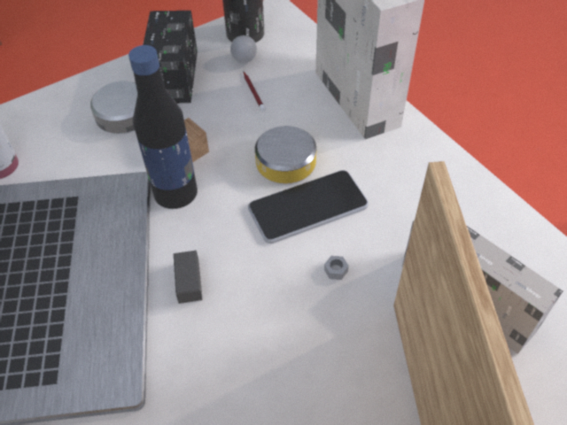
Can you see whether the box near 174,50 or the nut near 336,262 is farther from the camera?
Options: the nut | the box
Answer: the box
Can you see whether the bottle near 161,134 or the can near 285,154 is farther from the camera?
Options: the can | the bottle
Answer: the can
Can you see whether the spot at pixel 299,277 or the spot at pixel 500,285 is farther from the camera?
Options: the spot at pixel 299,277 | the spot at pixel 500,285
Answer: the spot at pixel 299,277
Can you see whether the spot at pixel 527,258 or the spot at pixel 524,416 is farther from the camera?
Options: the spot at pixel 527,258 | the spot at pixel 524,416
Answer: the spot at pixel 527,258
Can you see whether the spot at pixel 418,51 or the spot at pixel 513,297 is farther from the camera?
Options: the spot at pixel 418,51 | the spot at pixel 513,297
Answer: the spot at pixel 418,51
distance camera the spot at pixel 306,4
Options: 9.919 metres | 4.768 metres | 2.292 metres
Answer: 2.292 metres
